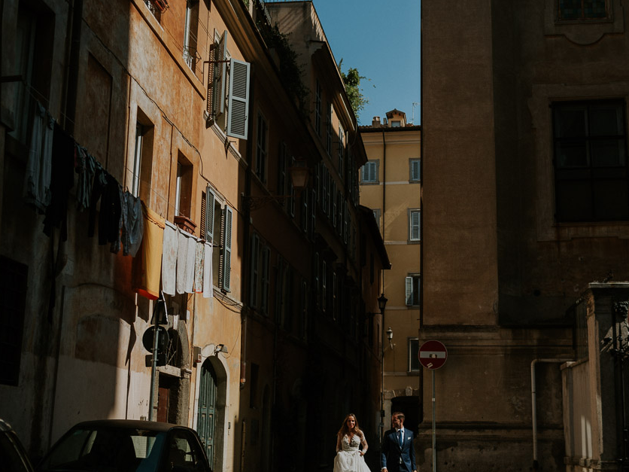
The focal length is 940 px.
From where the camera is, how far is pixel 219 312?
19078mm

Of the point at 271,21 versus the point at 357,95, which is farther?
the point at 357,95

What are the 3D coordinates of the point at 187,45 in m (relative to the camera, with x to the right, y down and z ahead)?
(-2.40, -3.60, 17.92)

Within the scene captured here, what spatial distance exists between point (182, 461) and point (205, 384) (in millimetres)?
9305

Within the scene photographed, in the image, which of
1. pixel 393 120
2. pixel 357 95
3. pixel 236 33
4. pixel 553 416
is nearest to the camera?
pixel 553 416

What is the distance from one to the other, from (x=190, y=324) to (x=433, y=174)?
5.34 m

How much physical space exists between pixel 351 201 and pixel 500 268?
2209cm

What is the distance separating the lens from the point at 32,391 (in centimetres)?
1112

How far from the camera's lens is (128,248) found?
43.3ft

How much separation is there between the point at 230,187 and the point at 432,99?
4.80 meters

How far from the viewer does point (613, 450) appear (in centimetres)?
1288

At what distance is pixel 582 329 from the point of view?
50.4ft

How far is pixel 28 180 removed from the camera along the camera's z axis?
10.4 m

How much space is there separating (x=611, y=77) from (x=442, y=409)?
7.31 meters

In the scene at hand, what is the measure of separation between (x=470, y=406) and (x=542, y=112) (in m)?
5.88

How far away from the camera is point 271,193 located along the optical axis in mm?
24085

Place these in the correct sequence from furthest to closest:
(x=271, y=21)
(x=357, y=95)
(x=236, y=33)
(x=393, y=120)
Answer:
(x=393, y=120)
(x=357, y=95)
(x=271, y=21)
(x=236, y=33)

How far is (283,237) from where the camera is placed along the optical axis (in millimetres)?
25022

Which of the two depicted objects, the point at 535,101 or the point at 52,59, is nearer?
the point at 52,59

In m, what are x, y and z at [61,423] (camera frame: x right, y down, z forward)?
(-3.16, 2.34, 11.75)

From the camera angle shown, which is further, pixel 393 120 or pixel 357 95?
pixel 393 120

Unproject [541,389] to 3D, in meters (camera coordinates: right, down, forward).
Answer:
(4.04, 2.73, 16.54)

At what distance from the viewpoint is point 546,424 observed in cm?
1626
